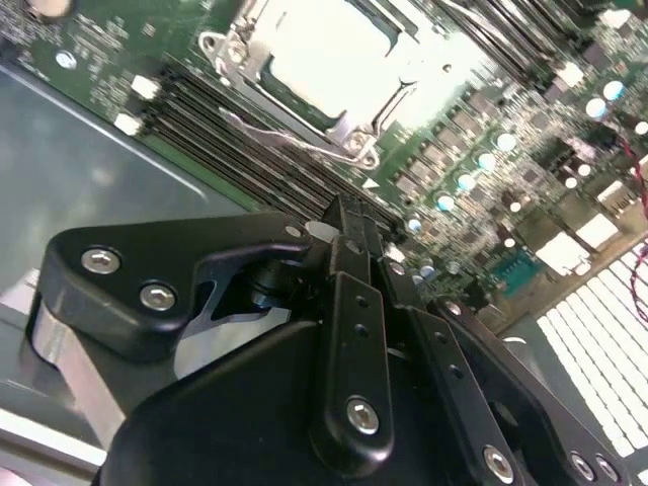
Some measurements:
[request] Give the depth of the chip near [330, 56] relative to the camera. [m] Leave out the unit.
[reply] 0.18
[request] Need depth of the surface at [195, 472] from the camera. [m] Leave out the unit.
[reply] 0.05
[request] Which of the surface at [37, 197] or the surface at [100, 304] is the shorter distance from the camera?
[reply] surface at [100, 304]
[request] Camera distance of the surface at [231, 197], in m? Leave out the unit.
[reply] 0.22
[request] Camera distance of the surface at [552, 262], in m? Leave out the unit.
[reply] 0.20
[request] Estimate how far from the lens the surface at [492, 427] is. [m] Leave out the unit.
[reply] 0.07
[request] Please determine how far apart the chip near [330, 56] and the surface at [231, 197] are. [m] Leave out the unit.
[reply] 0.09
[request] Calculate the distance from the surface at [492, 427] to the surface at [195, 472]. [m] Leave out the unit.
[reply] 0.05
